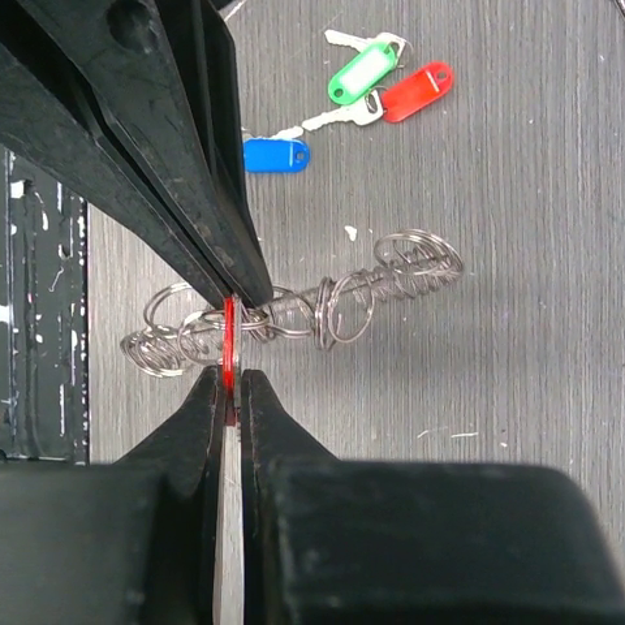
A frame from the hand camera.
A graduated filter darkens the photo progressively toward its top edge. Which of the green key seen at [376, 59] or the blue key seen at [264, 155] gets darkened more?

the green key

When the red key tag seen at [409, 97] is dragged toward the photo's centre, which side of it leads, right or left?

left

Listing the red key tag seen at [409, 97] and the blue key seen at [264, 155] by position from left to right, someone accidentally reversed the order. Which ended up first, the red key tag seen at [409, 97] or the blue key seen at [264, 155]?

the red key tag

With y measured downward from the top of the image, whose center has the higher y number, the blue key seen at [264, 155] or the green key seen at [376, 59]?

the blue key

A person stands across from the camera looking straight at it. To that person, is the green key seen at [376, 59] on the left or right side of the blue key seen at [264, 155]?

left

